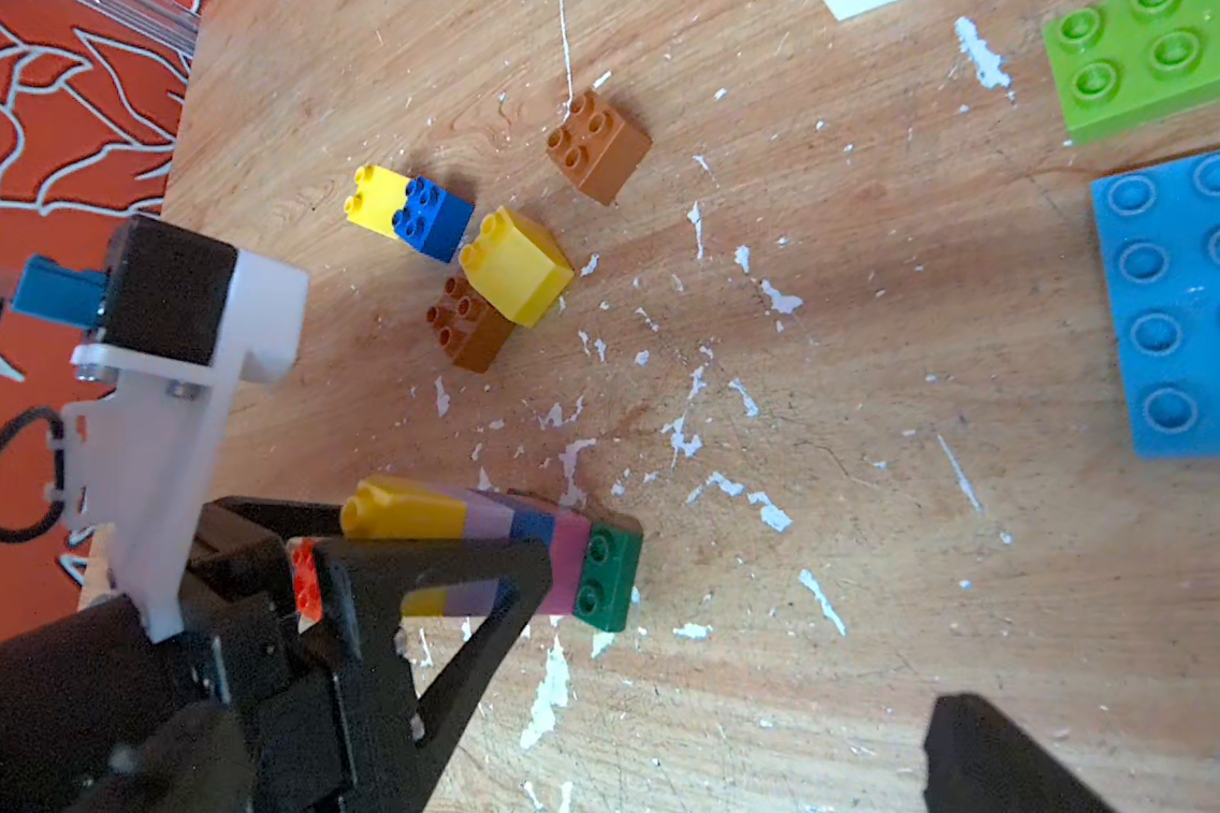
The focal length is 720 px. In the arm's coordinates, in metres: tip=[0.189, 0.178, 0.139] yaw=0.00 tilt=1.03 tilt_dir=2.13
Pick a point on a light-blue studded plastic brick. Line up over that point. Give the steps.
Light-blue studded plastic brick: pixel (1217, 361)
Where the gripper would land: (921, 680)
Gap right in the picture ~ 0.075 m
Gap up in the picture ~ 0.064 m
Picture right, in the arm's axes = (cos(yaw), sin(yaw)) = (cos(0.00), sin(0.00)) = (1.000, 0.000)
Picture up, in the arm's axes = (-sin(yaw), cos(yaw)) = (0.000, 1.000)
Move = gap right * picture right + gap up * picture up = 0.075 * (1.000, 0.000) + 0.064 * (0.000, 1.000) = (0.075, 0.064) m
Target = tip + move = (0.189, 0.178) + (0.075, 0.064) = (0.264, 0.242) m
Distance to move = sqrt(0.075**2 + 0.064**2) = 0.099 m
Lined up before the move (within 0.02 m)? 0.099 >= 0.02, so no
